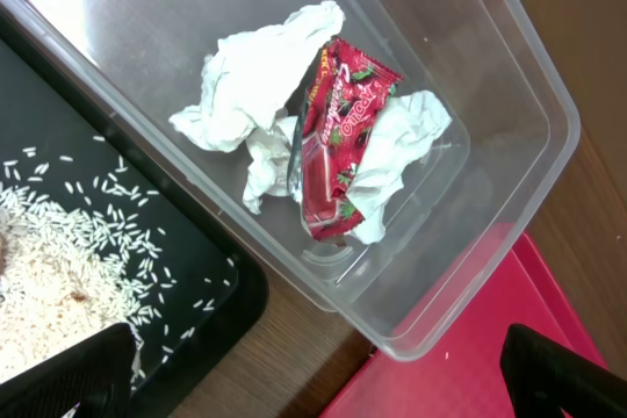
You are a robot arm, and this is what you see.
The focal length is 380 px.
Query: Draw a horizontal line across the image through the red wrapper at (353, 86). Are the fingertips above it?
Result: no
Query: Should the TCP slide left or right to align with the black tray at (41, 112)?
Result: left
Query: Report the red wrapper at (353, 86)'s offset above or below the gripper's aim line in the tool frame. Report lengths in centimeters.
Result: up: 3.7 cm
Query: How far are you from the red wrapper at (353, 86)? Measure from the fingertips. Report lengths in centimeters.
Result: 18.5 cm
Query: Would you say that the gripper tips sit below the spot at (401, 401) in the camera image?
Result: no
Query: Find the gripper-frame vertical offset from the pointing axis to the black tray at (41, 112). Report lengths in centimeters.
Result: up: 3.0 cm
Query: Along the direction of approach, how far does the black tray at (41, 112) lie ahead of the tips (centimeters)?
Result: 13.8 cm
